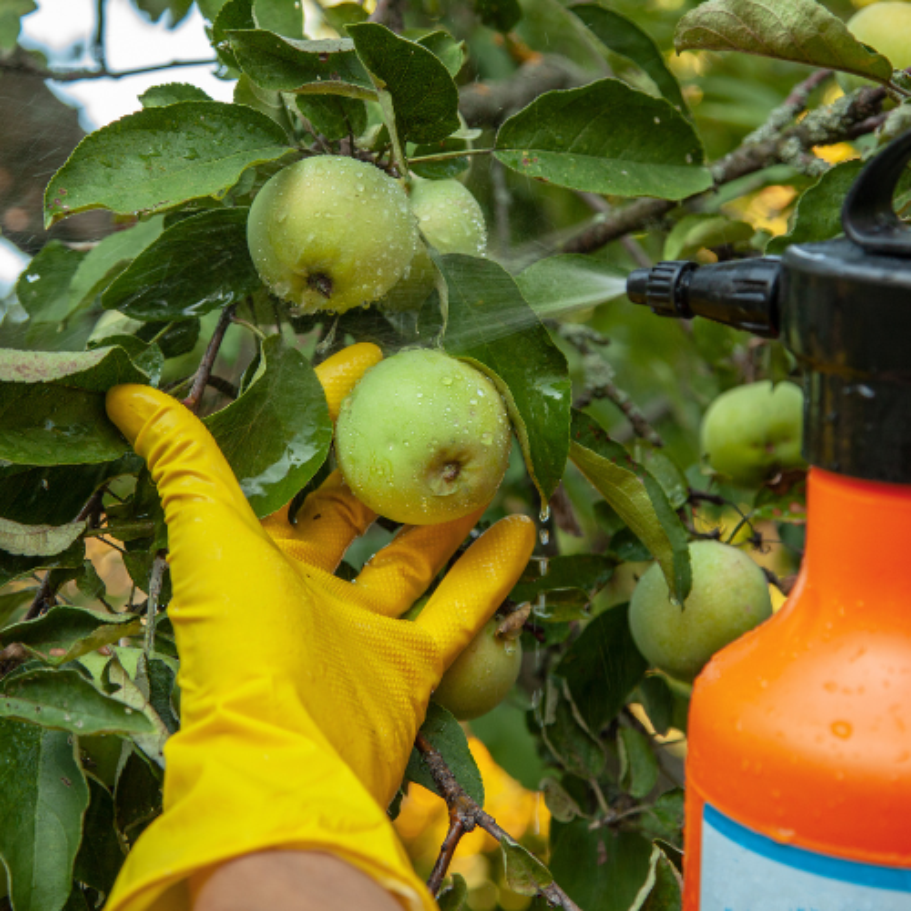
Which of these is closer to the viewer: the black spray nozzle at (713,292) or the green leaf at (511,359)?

the black spray nozzle

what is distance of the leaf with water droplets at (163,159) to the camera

about 0.509 m

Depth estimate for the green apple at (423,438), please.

about 0.493 m

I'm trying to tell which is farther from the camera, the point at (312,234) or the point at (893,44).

the point at (893,44)

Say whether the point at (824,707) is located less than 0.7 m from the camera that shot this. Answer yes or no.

yes

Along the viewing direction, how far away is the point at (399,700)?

about 0.509 m

